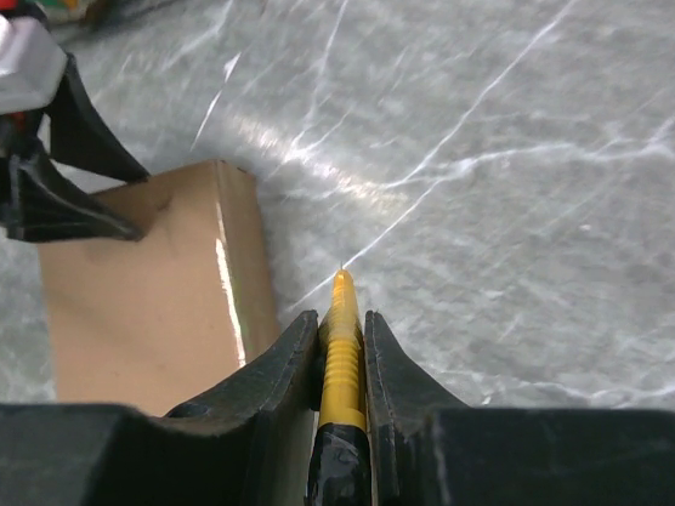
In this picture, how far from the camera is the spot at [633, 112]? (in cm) ~34.7 centimeters
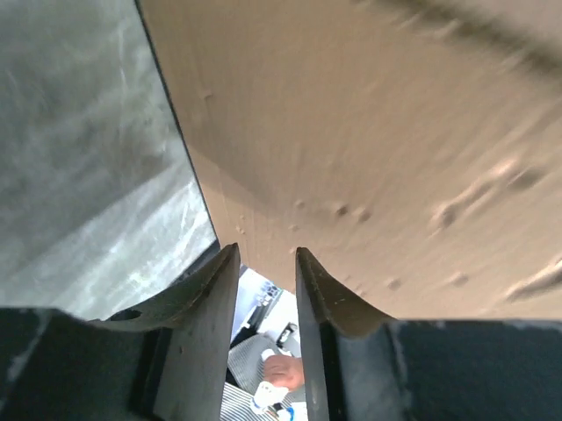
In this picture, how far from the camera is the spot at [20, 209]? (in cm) ~10.3 centimeters
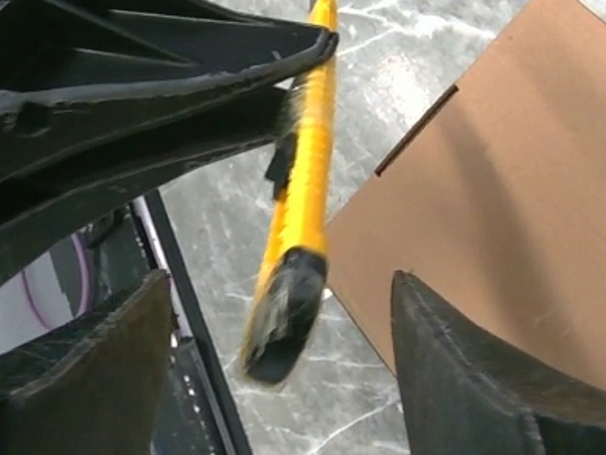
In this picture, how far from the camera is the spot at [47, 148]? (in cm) ~14.1 centimeters
